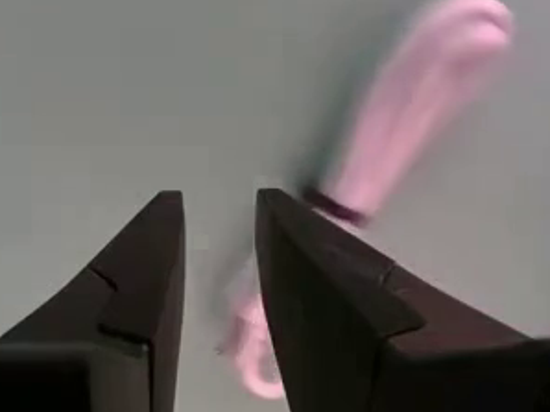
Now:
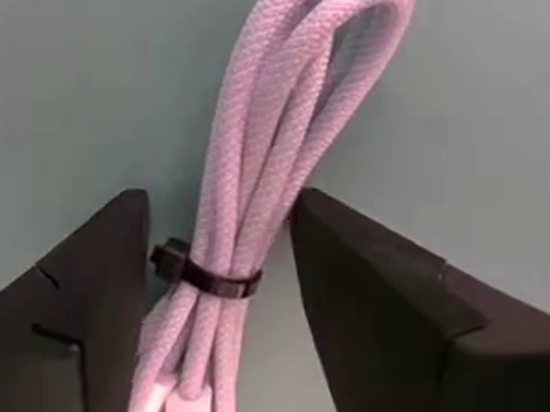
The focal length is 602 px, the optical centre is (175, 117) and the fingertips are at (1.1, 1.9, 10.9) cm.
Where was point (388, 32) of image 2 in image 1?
[479, 71]
